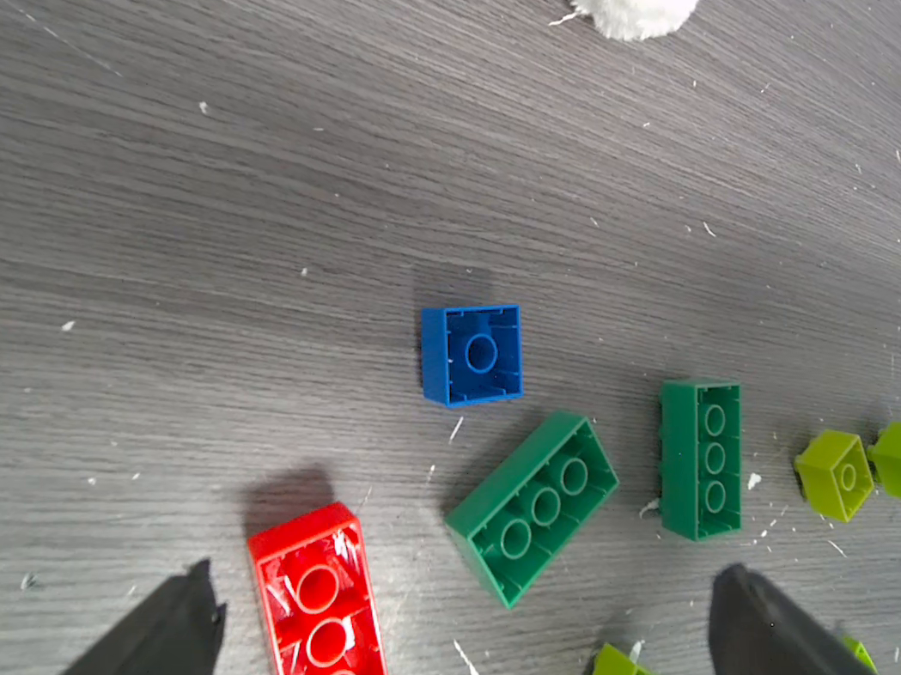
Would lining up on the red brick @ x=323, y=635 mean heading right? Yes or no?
no
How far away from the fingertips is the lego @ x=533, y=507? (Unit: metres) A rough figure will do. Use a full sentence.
The Euclidean distance from the gripper fingertips to the lego @ x=533, y=507 is 0.13 metres.
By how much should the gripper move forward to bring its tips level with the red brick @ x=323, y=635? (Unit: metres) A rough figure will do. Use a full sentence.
Measured along the approach axis, the fingertips are short of the red brick @ x=323, y=635 by 0.05 metres.
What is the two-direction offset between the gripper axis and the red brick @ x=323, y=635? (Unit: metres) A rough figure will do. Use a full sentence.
To line the gripper up with the red brick @ x=323, y=635 in its own frame, it should move 0.04 metres left and 0.08 metres down.
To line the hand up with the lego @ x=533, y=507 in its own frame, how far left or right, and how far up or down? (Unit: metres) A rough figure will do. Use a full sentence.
The alignment correction needed for the lego @ x=533, y=507 in the gripper frame is 0.03 metres right and 0.08 metres down.
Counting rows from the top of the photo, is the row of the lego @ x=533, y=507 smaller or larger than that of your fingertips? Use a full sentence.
The row number is smaller for the lego @ x=533, y=507.
